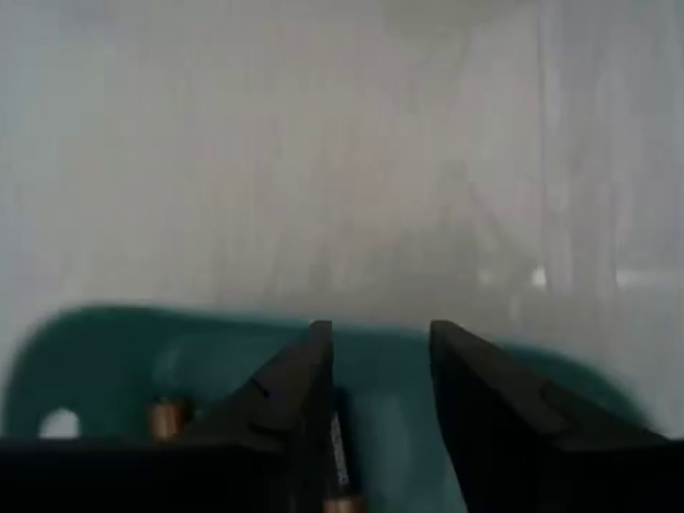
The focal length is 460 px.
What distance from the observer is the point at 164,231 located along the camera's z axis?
6.78 inches

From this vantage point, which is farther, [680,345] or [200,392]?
[200,392]

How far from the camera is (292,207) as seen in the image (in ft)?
0.539

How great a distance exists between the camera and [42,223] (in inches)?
7.11

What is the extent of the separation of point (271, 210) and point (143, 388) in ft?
0.258

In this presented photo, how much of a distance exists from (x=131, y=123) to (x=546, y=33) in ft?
0.494

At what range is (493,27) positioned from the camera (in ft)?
0.504

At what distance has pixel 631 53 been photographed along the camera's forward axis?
0.481 ft

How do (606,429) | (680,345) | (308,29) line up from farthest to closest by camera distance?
1. (308,29)
2. (680,345)
3. (606,429)

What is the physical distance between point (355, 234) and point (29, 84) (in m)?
0.145

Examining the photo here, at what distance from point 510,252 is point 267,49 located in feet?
0.366

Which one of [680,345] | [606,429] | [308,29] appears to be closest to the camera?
[606,429]

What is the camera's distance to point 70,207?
179 mm

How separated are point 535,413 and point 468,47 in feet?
0.428

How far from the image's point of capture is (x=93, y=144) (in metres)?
0.177

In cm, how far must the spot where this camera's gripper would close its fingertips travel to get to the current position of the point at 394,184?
6.7

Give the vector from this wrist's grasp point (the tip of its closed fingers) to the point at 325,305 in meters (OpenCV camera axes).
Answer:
(-0.014, -0.003, 0.053)

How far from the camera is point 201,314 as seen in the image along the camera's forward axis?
0.169 m

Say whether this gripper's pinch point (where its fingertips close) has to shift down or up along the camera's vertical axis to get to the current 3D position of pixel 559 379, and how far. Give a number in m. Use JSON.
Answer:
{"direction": "down", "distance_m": 0.020}

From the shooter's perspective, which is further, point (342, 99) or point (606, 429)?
point (342, 99)

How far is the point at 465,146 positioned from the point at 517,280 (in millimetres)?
48

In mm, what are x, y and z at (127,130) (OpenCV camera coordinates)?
(-82, -48, 175)

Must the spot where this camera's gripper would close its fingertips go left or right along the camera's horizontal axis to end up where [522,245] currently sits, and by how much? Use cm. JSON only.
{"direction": "right", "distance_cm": 5.0}

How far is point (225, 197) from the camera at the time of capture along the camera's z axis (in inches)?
6.63

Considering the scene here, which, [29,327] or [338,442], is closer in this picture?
[338,442]

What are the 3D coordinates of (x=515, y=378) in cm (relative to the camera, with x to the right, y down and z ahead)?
(2.8, 2.0, 7.4)

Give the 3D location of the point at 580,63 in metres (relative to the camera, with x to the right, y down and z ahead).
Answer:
(0.077, -0.062, 0.149)
